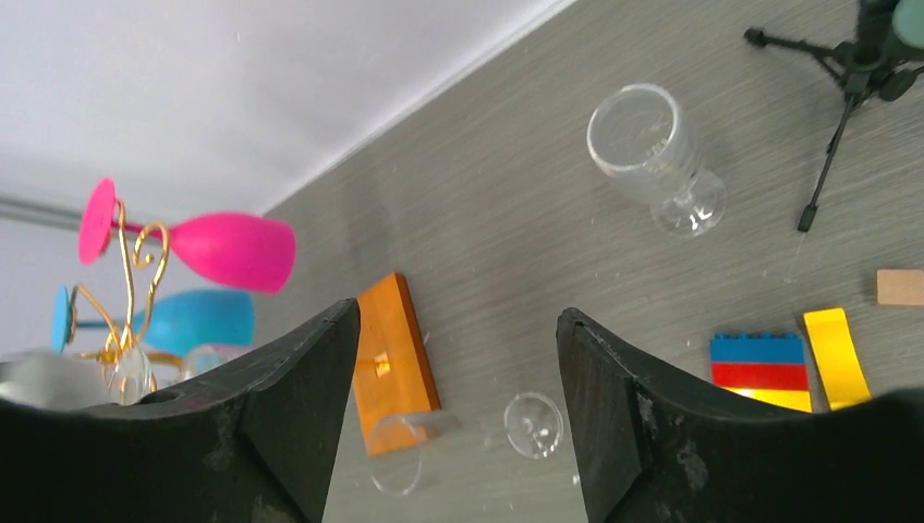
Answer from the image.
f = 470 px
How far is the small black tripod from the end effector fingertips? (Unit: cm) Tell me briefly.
The distance separating the small black tripod from the fingertips is 36.3 cm.
